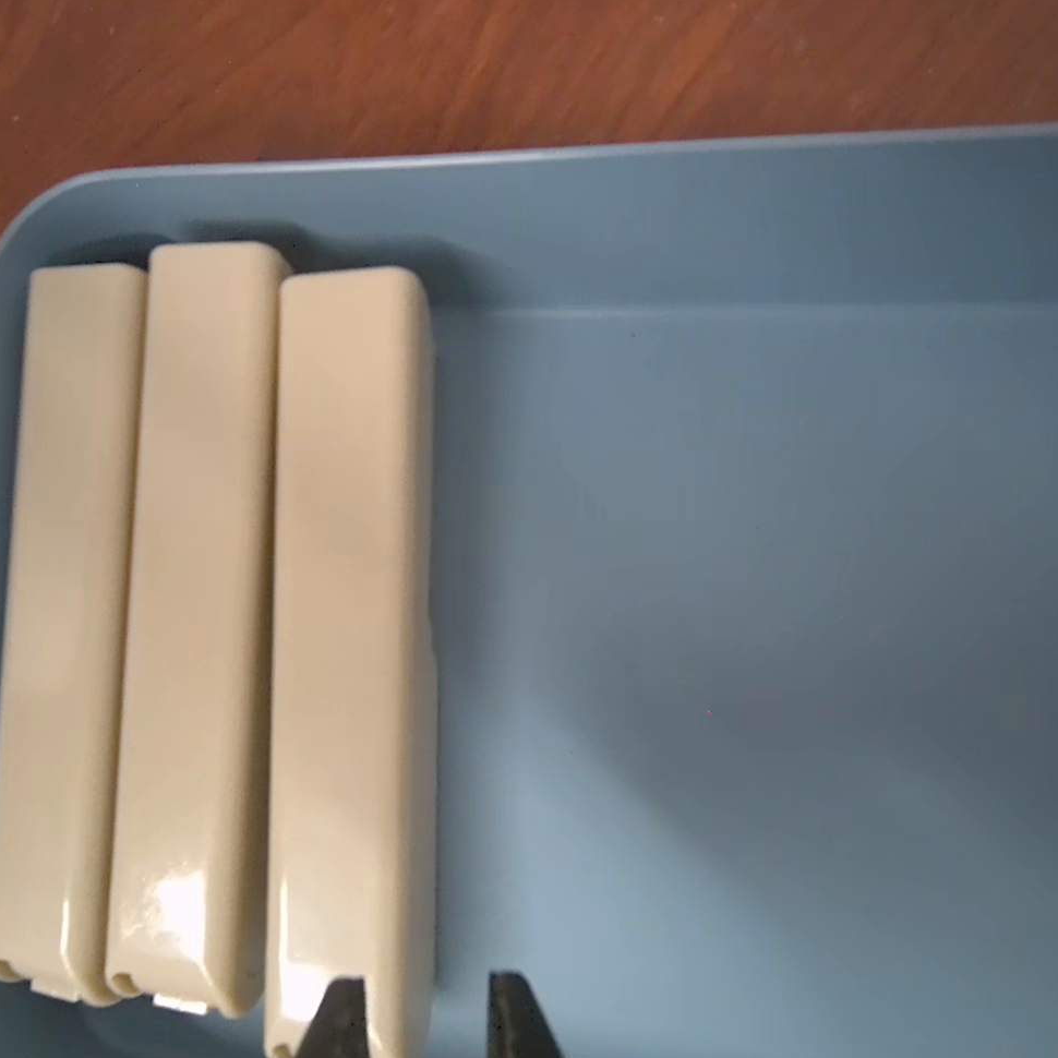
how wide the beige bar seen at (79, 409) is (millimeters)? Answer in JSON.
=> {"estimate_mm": 24}
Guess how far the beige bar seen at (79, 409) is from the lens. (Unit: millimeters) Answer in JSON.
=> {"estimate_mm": 146}
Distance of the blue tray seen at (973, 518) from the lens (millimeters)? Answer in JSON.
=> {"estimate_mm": 144}
